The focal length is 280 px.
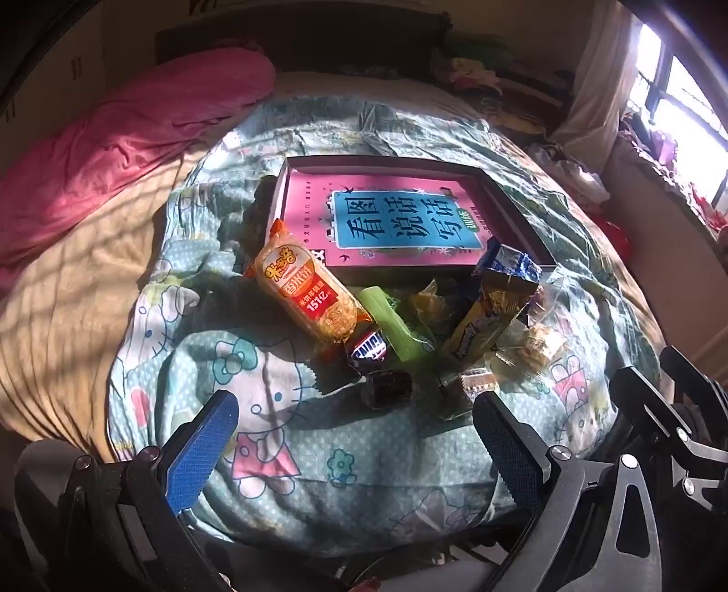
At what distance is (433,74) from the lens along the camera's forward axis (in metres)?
1.32

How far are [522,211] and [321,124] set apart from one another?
44.2 centimetres

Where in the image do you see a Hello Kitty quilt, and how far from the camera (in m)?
(282, 401), 0.189 m

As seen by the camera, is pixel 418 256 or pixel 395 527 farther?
pixel 418 256

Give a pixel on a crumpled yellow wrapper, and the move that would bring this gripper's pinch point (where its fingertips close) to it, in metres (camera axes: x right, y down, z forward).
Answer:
[430, 302], offset (0.058, -0.042, 0.091)

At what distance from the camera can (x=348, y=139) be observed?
468mm

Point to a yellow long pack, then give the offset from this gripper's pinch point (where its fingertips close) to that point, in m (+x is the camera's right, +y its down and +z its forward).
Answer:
[482, 318], offset (0.075, -0.031, 0.029)

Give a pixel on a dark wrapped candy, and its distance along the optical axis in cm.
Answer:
(387, 387), 18.3 cm

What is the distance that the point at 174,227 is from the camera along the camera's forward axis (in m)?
0.28

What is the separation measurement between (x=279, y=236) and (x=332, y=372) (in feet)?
0.35

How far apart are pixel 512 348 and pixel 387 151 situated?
39.5 cm

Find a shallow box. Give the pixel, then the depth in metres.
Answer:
[509, 205], 0.329 metres

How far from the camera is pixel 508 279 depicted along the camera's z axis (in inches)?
5.88

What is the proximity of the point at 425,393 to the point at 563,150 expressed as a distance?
1783 millimetres

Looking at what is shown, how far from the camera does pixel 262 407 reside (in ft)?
0.61

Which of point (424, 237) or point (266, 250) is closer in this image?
point (266, 250)

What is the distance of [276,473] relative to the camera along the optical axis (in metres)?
0.17

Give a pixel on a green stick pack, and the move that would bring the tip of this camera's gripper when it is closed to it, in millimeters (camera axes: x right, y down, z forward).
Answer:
(391, 323), offset (25, -26, 82)

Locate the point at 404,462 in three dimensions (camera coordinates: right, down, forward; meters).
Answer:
(0.033, 0.108, 0.179)

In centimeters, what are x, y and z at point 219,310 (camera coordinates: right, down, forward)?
(-11.6, -0.1, 21.4)

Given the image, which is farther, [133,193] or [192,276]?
[133,193]

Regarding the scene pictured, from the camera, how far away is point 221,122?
582 millimetres

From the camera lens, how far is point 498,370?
0.724ft
